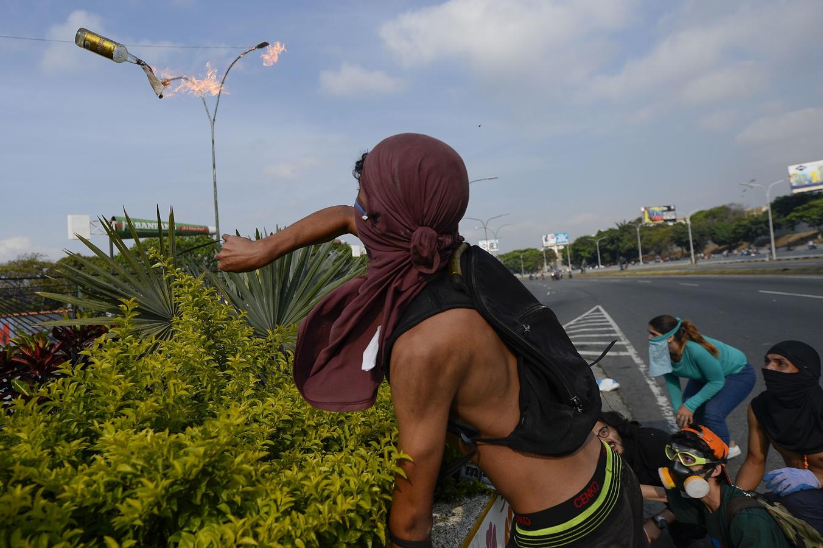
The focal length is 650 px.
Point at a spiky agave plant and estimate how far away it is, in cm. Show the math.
Location: (243, 290)
Endpoints: (44, 295), (362, 270)
Apparent size = √((362 − 44)² + (295 − 270)²) = 319 px
True size ≈ 110.6 cm
Distance from the camera = focal length × true size / apparent size = 650 × 110.6 / 319 = 225.4 cm
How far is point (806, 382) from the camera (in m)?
1.97
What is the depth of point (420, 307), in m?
0.90
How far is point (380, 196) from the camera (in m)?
0.92
